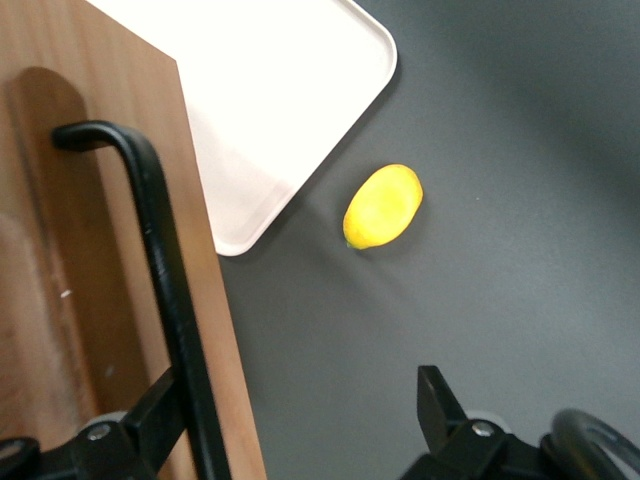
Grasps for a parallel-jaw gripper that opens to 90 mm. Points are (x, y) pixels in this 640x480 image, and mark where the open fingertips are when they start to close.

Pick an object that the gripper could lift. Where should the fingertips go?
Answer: [[347, 189], [416, 229]]

